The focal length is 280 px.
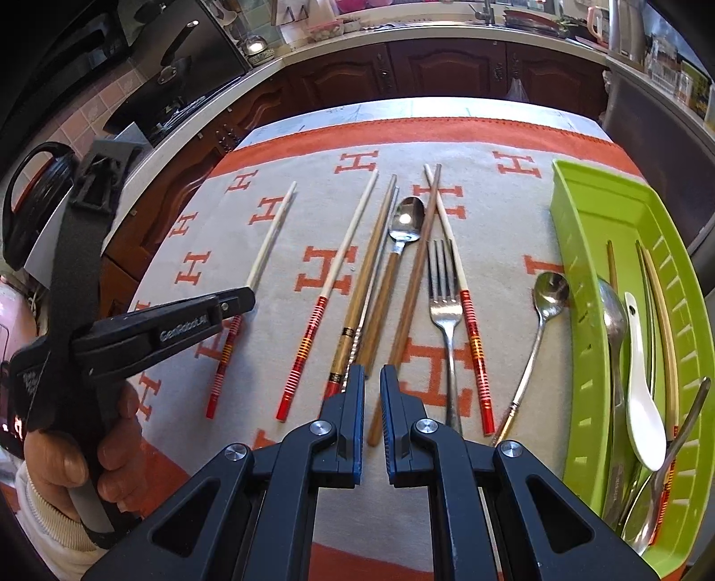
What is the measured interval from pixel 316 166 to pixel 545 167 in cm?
26.2

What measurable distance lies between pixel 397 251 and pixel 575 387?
153 mm

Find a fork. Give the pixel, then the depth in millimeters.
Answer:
[445, 286], 179 millimeters

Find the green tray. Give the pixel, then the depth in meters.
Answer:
[577, 215], 0.130 meters

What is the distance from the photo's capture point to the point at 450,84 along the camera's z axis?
63.0 centimetres

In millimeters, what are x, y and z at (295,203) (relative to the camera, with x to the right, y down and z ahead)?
(-78, -109, 265)

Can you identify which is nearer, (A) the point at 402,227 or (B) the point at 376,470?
(B) the point at 376,470

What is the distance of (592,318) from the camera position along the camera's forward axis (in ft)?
0.363

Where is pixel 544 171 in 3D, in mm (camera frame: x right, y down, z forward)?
(181, -140, 215)

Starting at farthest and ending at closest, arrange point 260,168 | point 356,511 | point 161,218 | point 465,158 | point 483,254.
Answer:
point 161,218 → point 260,168 → point 465,158 → point 483,254 → point 356,511

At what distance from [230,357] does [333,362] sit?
90 mm

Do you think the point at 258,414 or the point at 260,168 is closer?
the point at 258,414

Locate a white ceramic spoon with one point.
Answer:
(641, 380)

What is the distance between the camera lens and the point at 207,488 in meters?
0.051

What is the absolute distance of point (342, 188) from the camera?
0.258m

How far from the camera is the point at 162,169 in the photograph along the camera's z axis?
1.206 ft

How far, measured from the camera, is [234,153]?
1.300ft

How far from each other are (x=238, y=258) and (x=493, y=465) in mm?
262

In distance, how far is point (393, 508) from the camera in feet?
0.404

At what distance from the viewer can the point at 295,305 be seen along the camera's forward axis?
0.202 metres
